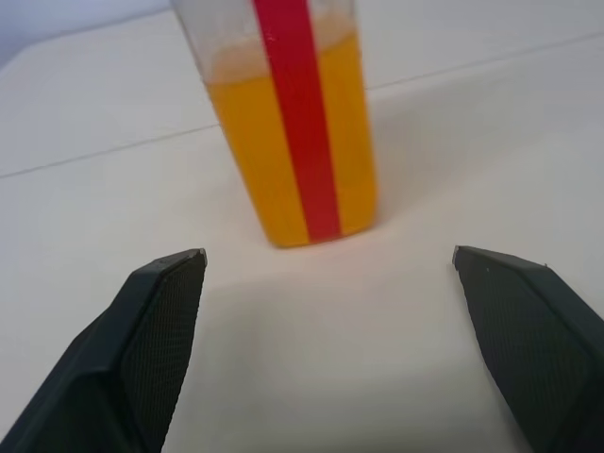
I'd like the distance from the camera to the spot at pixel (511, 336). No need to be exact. Around 3 inches.
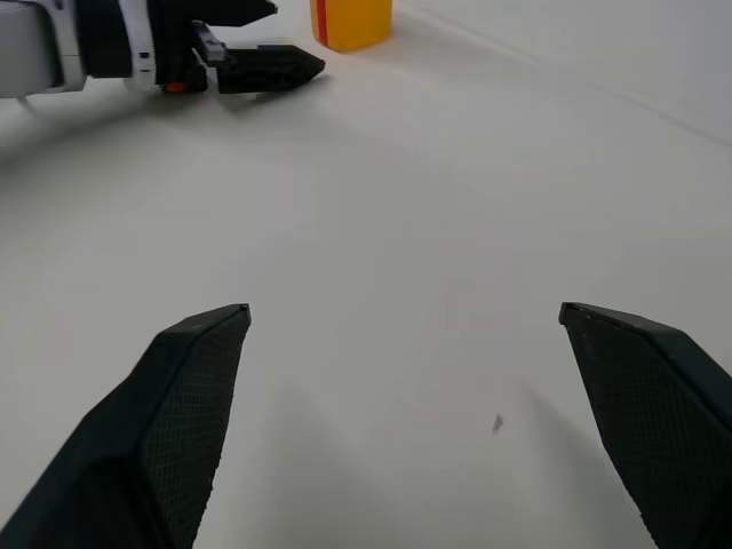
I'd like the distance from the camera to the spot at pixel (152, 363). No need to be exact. Around 3 inches.
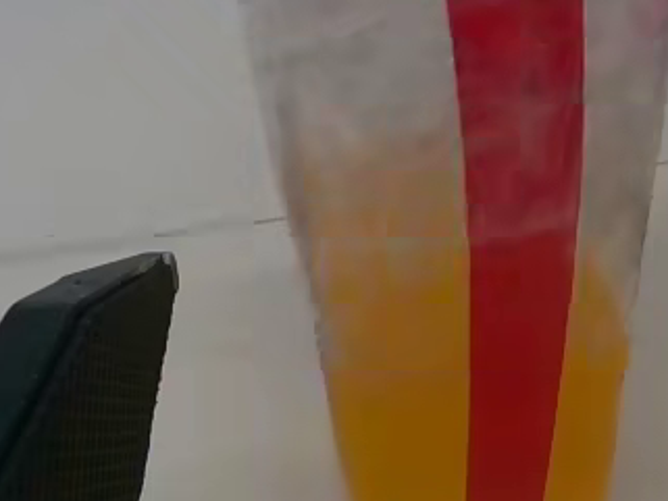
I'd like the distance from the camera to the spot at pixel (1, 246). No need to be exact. Around 9 inches.
